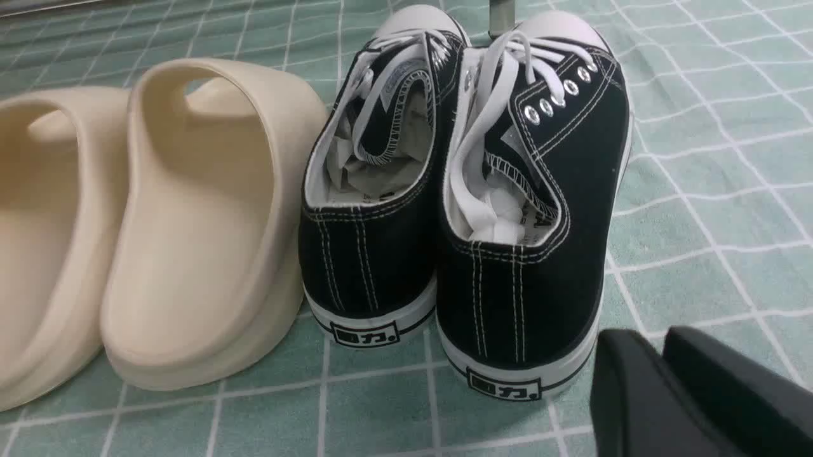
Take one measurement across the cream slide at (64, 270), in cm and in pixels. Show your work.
True span ≈ 16.0 cm
Opposite edges: (64, 89), (64, 381)
Span in the image = 381 - 89 = 292 px
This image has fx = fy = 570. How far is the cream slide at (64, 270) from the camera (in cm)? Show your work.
Depth = focal length · true span / span in the image = 570 · 16.0 / 292 = 31.2 cm
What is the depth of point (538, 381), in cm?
21.6
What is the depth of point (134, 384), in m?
0.267
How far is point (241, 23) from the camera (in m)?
0.573
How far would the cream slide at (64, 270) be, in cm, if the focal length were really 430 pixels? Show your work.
Depth = focal length · true span / span in the image = 430 · 16.0 / 292 = 23.6 cm
